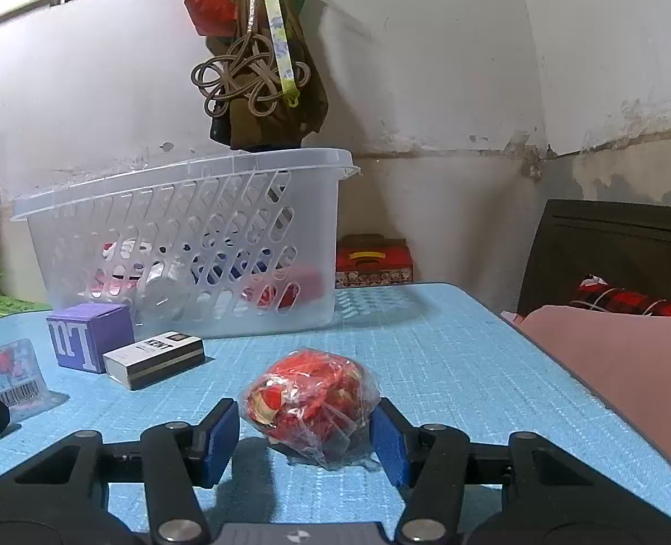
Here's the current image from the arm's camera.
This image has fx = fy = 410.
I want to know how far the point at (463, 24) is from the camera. It's roughly 115.2 cm from the lens.
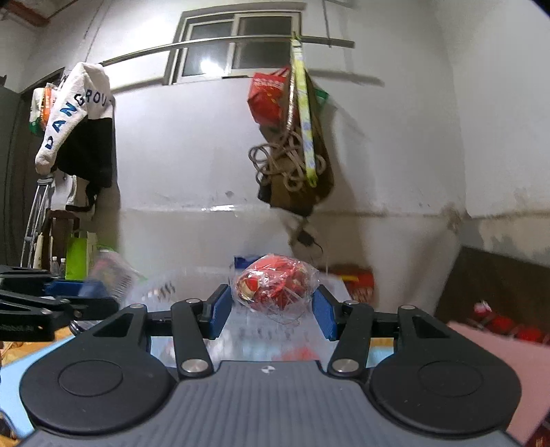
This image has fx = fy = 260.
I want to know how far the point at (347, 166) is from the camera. It's roughly 111.6 cm from the lens.
